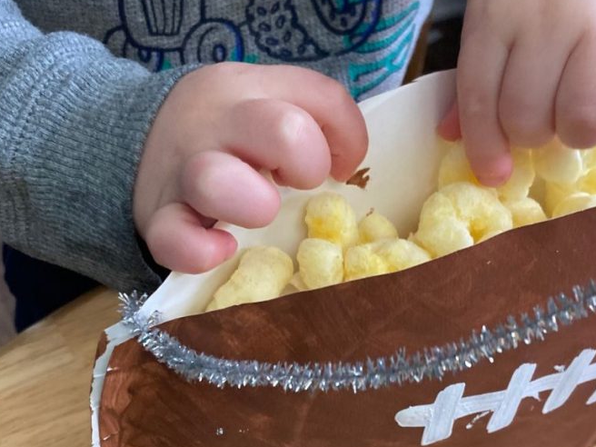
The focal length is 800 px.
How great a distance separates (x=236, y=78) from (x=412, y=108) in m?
0.06

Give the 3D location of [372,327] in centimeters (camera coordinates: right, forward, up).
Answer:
(2, 24, -3)

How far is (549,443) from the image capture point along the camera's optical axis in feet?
1.11

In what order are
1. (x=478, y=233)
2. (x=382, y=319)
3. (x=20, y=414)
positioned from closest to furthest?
(x=382, y=319) < (x=478, y=233) < (x=20, y=414)

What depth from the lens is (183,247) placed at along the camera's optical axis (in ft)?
0.84

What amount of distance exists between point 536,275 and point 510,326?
0.02 m

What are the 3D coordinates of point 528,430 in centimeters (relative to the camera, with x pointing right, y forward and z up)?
(9, 32, -8)

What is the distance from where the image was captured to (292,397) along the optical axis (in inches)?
9.9

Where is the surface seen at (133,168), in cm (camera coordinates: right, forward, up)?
(-6, 30, 2)

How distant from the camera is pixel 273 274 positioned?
0.27 metres

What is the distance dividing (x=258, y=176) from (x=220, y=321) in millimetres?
51

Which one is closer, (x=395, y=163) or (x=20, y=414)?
(x=395, y=163)

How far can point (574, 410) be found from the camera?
323 mm

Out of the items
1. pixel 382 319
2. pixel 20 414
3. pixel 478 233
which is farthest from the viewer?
pixel 20 414

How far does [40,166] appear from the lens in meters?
0.32

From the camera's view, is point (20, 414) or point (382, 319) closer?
point (382, 319)

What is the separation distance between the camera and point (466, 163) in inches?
11.7

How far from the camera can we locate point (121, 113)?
31 cm

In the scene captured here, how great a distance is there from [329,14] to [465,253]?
0.98 feet

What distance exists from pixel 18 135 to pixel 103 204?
0.15 ft

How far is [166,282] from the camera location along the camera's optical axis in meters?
0.26

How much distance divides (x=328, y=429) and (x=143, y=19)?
30 centimetres
